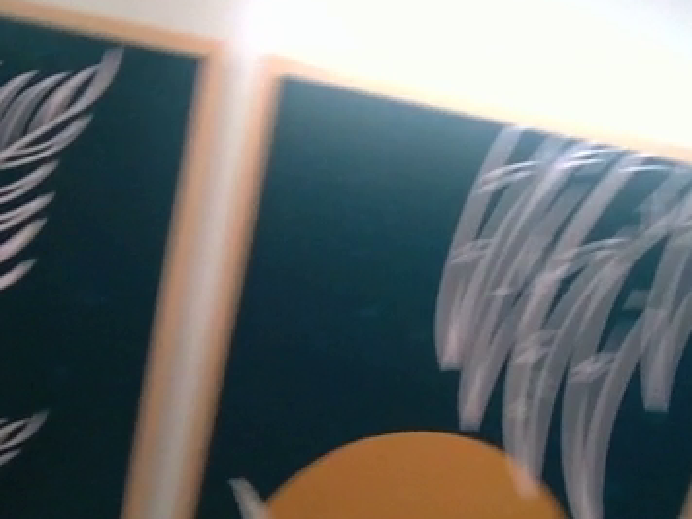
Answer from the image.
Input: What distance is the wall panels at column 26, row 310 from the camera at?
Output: Its depth is about 17.9 inches.
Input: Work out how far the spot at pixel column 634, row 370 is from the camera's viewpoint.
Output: It's 18.6 inches away.
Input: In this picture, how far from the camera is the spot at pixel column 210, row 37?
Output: I'd say 17.3 inches.
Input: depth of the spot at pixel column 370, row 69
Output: I'd estimate 17.5 inches.
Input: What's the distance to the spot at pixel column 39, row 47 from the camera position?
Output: Approximately 17.2 inches.
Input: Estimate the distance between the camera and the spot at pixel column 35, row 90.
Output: The depth is 17.3 inches.
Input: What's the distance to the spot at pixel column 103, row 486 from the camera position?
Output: The depth is 18.5 inches.
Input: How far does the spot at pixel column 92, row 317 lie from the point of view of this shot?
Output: Close to 18.0 inches.
